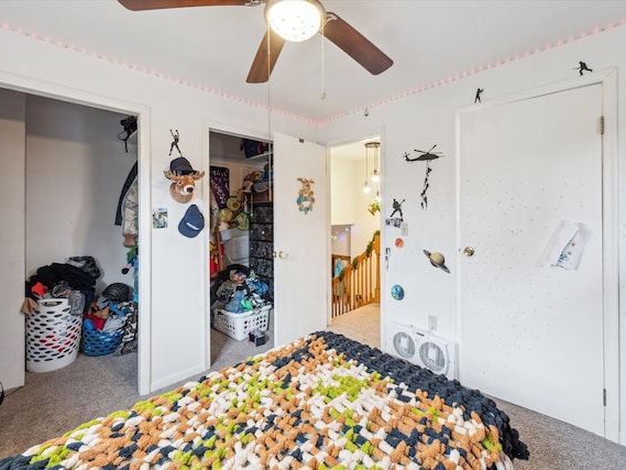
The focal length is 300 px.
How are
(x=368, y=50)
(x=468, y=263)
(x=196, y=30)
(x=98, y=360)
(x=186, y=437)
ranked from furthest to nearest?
(x=98, y=360), (x=468, y=263), (x=196, y=30), (x=368, y=50), (x=186, y=437)

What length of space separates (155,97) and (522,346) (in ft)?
10.2

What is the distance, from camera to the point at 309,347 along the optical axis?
1.58 metres

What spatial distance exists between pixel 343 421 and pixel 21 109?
3091mm

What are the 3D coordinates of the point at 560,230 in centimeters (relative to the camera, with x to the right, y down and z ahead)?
(152, -3, 182)

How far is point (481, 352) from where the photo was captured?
7.13 feet

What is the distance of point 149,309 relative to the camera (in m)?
2.22

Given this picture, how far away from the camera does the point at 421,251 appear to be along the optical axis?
248 centimetres

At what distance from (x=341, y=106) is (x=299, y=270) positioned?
162cm

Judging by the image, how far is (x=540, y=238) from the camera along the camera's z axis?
190 centimetres

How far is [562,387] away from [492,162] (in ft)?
4.95

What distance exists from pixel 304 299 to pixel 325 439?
211 centimetres

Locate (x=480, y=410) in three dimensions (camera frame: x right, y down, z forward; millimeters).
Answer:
(601, 628, 1071)

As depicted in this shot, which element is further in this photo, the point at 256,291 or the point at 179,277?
the point at 256,291

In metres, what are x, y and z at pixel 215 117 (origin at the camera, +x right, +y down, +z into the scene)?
(-0.81, -0.98, 2.52)

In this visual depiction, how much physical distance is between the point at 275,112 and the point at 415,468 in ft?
9.39

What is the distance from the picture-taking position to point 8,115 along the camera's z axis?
2283mm

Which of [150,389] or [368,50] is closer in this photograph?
[368,50]

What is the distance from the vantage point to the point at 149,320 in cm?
222

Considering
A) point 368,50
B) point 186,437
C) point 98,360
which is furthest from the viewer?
point 98,360

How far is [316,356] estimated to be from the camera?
149 cm

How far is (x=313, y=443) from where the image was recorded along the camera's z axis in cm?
91

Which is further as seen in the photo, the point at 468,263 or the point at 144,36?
the point at 468,263
